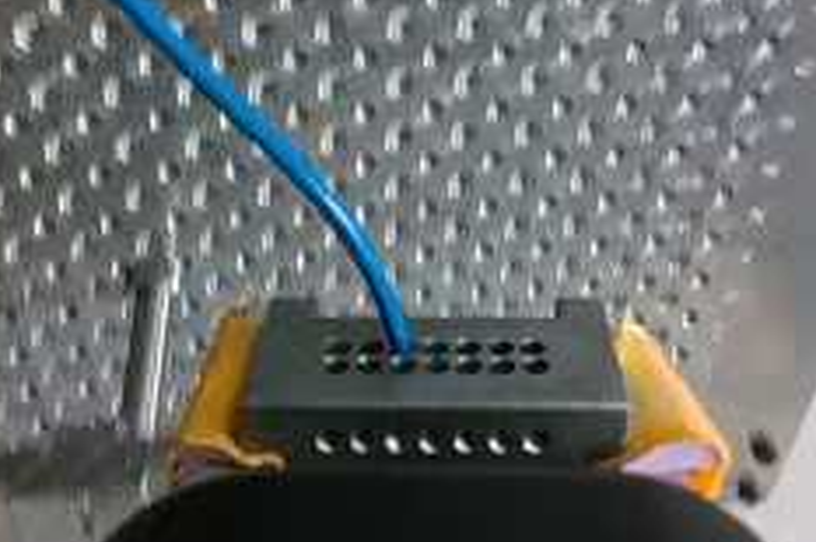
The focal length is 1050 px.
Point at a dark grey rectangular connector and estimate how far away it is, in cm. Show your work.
Position in the image: (506, 396)
Endpoints: (250, 384), (621, 384)
Size in pixels = 621 - 250 = 371 px
True size: about 4.1 cm
Depth = focal length * true size / size in pixels = 1050 * 4.1 / 371 = 11.6 cm
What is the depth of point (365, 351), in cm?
12.2
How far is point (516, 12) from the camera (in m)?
0.297
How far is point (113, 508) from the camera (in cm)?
24.1
